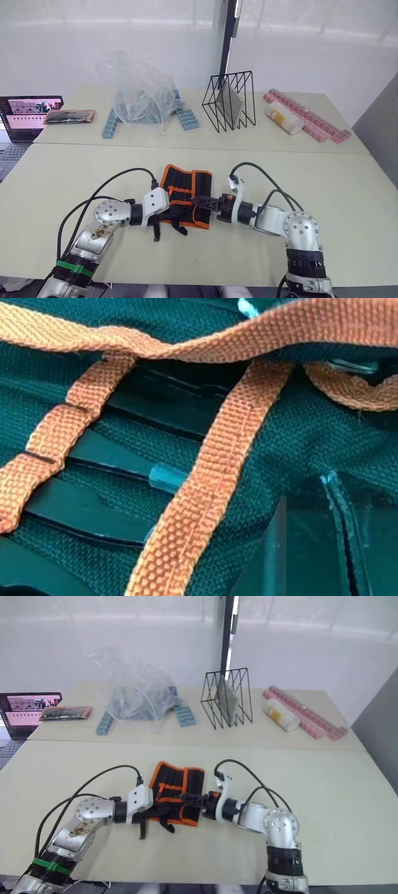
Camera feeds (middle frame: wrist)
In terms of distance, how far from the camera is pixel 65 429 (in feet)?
0.386

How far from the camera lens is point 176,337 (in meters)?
0.119

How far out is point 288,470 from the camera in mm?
101

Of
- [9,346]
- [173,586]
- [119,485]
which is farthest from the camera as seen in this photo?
[9,346]

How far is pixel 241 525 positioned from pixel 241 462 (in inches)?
0.55

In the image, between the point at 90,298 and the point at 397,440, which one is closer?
the point at 397,440

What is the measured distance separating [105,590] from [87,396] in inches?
1.85

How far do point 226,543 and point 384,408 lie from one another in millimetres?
44

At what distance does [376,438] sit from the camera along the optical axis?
0.102 metres

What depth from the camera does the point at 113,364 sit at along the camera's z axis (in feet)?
0.408

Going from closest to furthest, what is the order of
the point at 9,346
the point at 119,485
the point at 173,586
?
1. the point at 173,586
2. the point at 119,485
3. the point at 9,346

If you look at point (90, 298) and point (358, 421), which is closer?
point (358, 421)

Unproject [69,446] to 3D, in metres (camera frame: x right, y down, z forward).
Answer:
(-0.027, 0.000, 0.115)

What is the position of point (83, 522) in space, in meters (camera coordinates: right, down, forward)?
(-0.022, 0.015, 0.104)

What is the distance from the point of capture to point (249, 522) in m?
0.095

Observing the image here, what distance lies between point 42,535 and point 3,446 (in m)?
0.025

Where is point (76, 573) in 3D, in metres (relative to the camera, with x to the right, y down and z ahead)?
(-0.022, 0.023, 0.097)

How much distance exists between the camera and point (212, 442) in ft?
0.350

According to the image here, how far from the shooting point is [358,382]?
0.108 meters

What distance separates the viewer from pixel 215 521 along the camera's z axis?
0.316ft

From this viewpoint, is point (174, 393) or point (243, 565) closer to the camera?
point (243, 565)

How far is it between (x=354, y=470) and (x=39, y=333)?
0.257ft
